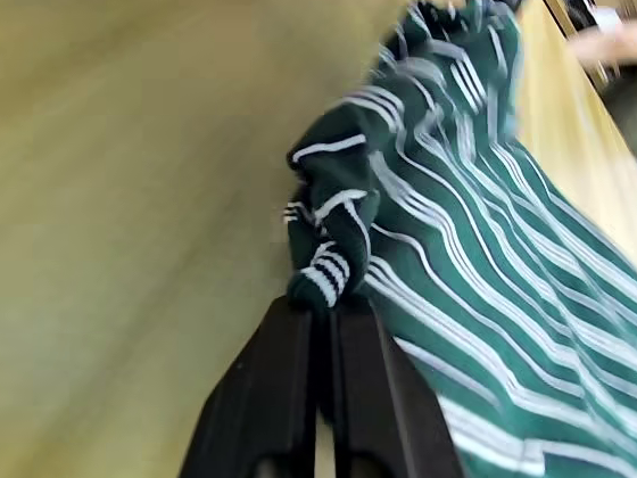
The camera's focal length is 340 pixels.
[request] distance from camera to the spot at (307, 330)?
Options: 46mm | 29mm | 18mm | 74mm
[reply] 74mm
[request] Give an estimate of the distance between the spot at (603, 335) and the spot at (568, 460).
Options: 97mm | 57mm
[reply] 97mm
[request] For the spot at (557, 320) and the spot at (339, 116), whose distance to the camera is larger?
Options: the spot at (557, 320) | the spot at (339, 116)
[reply] the spot at (557, 320)
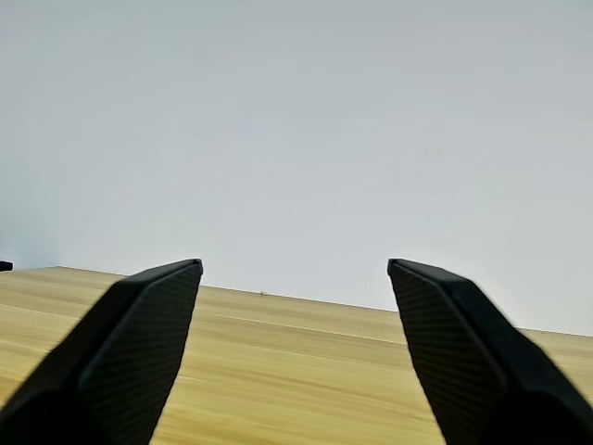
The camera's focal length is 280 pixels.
[request] distance from camera to the spot at (418, 82)?
Options: 689mm | 352mm | 180mm
[reply] 689mm
[request] Give an estimate of the distance between the spot at (387, 409) and the spot at (263, 206).
Options: 587mm | 386mm
[reply] 587mm
[request] For the spot at (233, 335) and the spot at (233, 197), whose distance to the camera is larger?
Options: the spot at (233, 335) | the spot at (233, 197)
[reply] the spot at (233, 197)
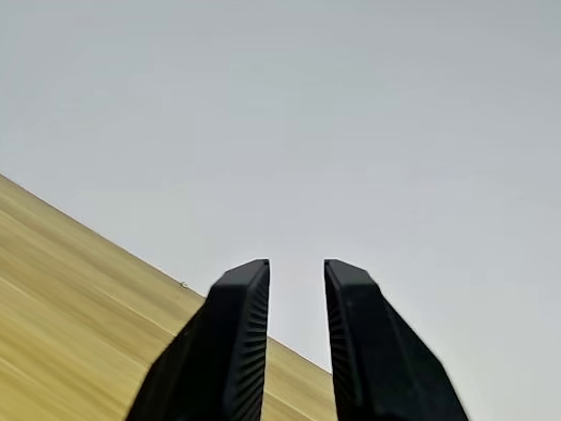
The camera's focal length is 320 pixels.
[request] distance from camera to the spot at (156, 222)?
Options: 455mm | 1516mm | 830mm
[reply] 830mm
[request] Give an estimate of the distance between the spot at (104, 334) and the spot at (446, 220).
Options: 681mm | 156mm | 326mm
[reply] 681mm
[request] For the spot at (104, 334) and the spot at (43, 390), whose distance to the camera is larger?
Options: the spot at (43, 390) | the spot at (104, 334)
[reply] the spot at (104, 334)
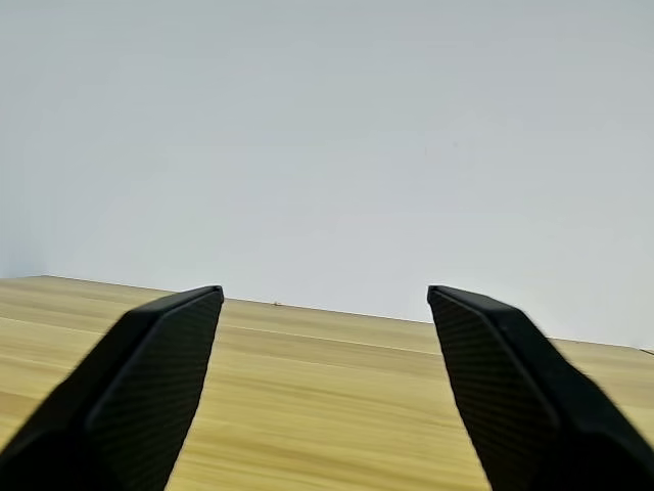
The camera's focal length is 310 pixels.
[request] distance from camera to the spot at (246, 109)?
Options: 1160mm | 501mm | 329mm | 762mm
[reply] 762mm
[request] Give an estimate of the distance between the spot at (246, 109) and the spot at (320, 270).
Options: 435mm | 847mm | 223mm
[reply] 435mm
[request] For the spot at (499, 435) and the spot at (638, 96), whose distance to the camera is larger?
Options: the spot at (499, 435) | the spot at (638, 96)
[reply] the spot at (638, 96)
